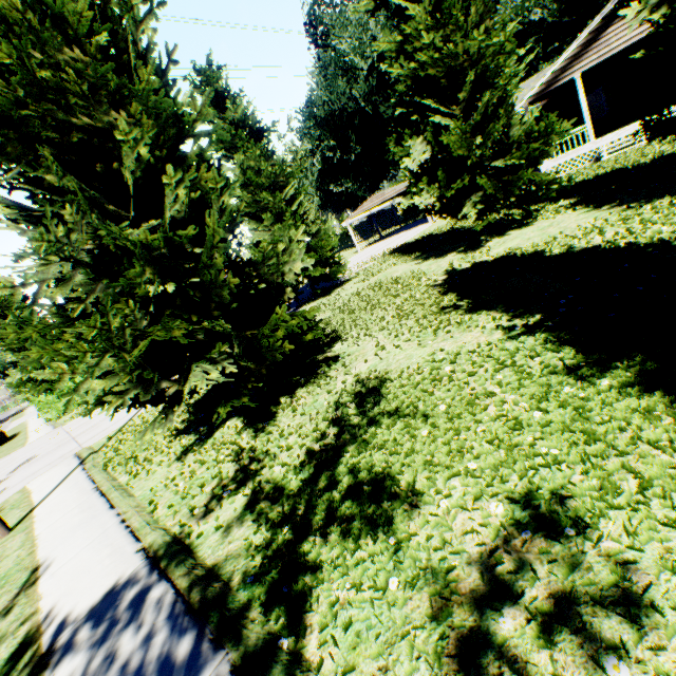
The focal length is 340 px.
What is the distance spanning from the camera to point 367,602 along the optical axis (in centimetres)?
263

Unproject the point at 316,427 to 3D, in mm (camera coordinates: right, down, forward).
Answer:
(-349, 1440, 5453)

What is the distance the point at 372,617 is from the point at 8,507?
37.1 feet

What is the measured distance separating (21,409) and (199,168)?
83928mm

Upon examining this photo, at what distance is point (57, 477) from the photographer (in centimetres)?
942

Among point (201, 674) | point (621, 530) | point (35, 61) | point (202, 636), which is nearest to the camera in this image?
point (621, 530)

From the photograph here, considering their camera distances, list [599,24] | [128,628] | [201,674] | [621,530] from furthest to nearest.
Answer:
[599,24]
[128,628]
[201,674]
[621,530]

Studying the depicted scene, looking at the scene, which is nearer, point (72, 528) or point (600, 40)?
point (72, 528)

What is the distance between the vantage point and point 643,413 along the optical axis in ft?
9.70

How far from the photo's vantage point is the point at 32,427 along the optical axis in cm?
2503

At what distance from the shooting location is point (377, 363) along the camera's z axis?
268 inches

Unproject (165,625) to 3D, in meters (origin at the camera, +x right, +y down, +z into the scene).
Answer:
(-1.62, 2.70, 3.17)

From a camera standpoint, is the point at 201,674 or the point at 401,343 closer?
the point at 201,674

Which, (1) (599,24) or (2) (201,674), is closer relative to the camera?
(2) (201,674)

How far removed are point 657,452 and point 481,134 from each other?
11.4 m

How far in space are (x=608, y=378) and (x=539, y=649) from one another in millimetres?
2660

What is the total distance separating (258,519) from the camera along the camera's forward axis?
13.2 ft

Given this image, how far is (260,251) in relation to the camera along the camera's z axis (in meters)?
6.34

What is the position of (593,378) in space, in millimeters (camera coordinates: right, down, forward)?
(2753, 439, 3648)

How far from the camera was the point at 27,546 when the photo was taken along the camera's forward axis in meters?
6.15

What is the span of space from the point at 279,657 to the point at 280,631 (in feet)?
0.85

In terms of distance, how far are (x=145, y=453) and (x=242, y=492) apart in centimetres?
497

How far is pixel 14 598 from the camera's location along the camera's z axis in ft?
15.7
